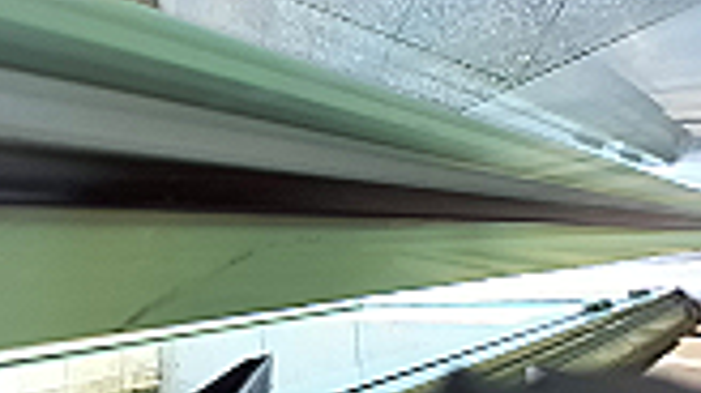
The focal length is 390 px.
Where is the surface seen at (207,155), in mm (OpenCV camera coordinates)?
(-65, -19, 176)

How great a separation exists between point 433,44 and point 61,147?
0.981 m

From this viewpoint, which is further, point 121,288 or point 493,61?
point 493,61

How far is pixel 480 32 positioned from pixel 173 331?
100.0 centimetres

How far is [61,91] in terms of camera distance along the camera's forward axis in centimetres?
14.9

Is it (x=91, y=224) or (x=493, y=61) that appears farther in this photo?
(x=493, y=61)

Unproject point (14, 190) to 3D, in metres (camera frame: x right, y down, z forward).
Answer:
(-0.113, -0.002, 0.129)

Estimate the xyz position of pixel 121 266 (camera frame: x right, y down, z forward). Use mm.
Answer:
(-85, 26, 144)

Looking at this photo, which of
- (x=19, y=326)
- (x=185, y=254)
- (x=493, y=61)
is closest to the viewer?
(x=19, y=326)

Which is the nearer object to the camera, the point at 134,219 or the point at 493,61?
the point at 134,219

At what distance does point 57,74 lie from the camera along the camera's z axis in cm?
15.1

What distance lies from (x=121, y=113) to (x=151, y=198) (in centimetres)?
4.0

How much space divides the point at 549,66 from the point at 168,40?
0.963 metres

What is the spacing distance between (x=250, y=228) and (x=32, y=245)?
7.6cm

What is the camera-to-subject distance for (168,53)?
0.532ft

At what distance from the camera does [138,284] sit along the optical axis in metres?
0.145

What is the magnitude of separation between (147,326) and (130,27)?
11.8 centimetres

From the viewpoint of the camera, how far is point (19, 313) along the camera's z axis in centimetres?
12.3

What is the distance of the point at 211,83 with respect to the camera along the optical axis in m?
0.176

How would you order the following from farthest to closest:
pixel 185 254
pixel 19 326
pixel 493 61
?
pixel 493 61 → pixel 185 254 → pixel 19 326

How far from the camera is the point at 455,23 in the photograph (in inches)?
37.58

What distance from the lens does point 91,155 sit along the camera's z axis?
0.485 feet

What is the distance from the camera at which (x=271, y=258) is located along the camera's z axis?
0.175 m
